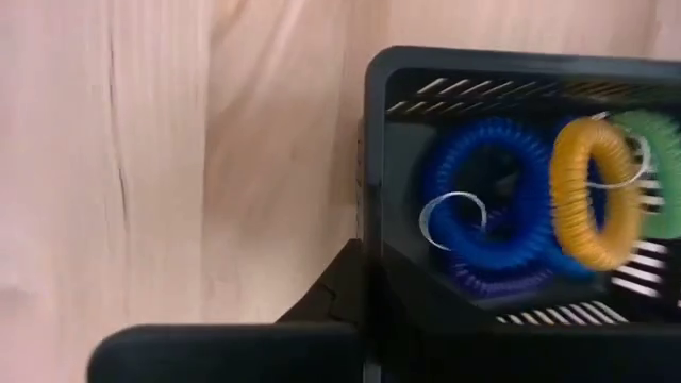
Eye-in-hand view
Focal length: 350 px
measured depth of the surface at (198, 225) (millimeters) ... 125
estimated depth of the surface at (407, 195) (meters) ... 0.137
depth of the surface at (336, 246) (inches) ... 5.4
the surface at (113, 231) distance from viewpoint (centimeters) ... 11.9
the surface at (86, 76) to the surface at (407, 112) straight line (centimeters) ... 10.6
